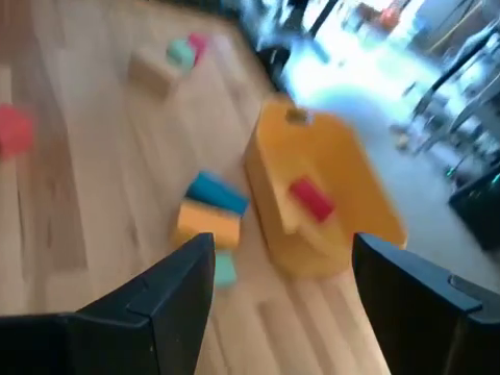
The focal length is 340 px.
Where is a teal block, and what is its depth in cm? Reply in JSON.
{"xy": [224, 269], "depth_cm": 30.9}
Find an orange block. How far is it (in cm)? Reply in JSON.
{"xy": [201, 219], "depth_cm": 31.2}
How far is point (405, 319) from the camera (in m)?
0.075
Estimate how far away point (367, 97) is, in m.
3.058
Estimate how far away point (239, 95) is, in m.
0.518
